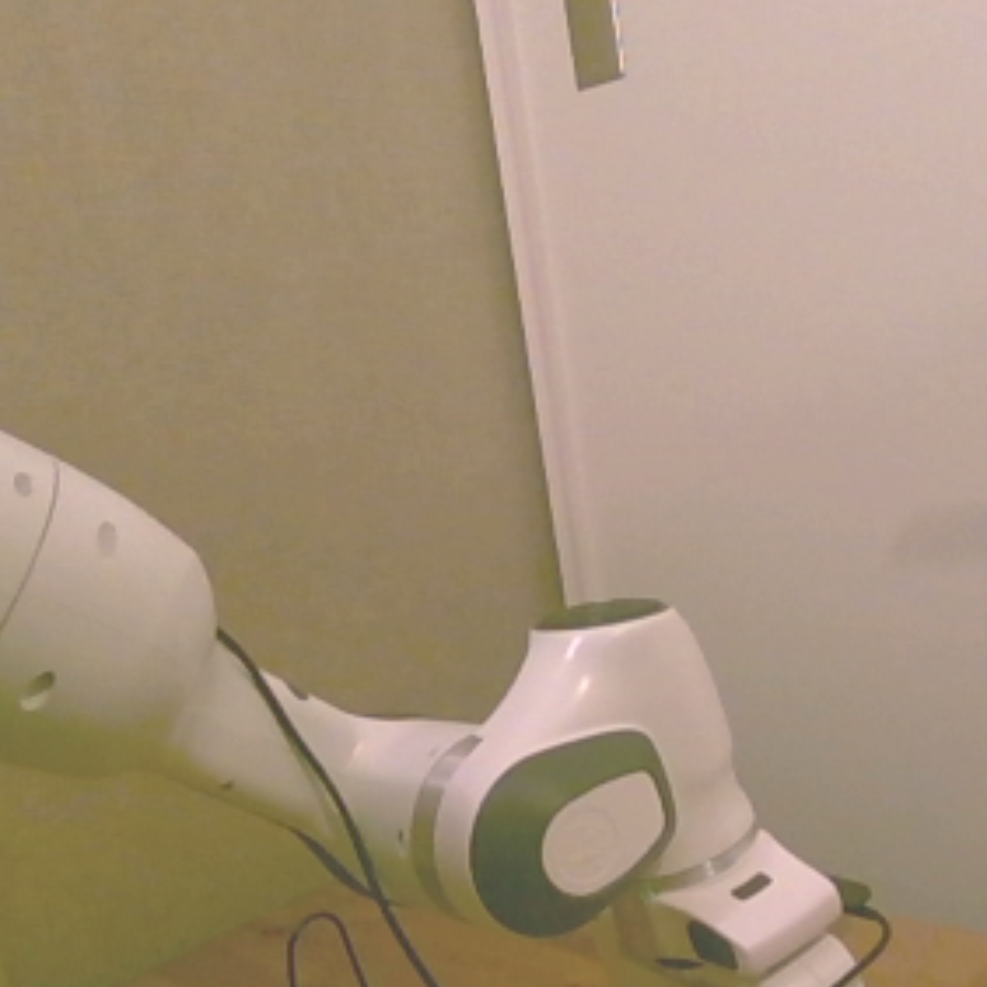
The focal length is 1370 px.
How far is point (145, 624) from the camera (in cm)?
47.3
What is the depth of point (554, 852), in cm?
59.6
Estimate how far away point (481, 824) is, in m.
0.590
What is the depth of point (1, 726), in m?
0.461
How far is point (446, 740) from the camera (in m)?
0.648
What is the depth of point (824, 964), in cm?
65.8
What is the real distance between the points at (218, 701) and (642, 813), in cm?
19.6
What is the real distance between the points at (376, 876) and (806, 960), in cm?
21.3
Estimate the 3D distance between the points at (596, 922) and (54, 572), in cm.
41.8
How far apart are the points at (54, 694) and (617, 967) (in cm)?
41.6
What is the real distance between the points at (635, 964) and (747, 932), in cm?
14.7
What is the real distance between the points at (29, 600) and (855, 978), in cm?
41.0
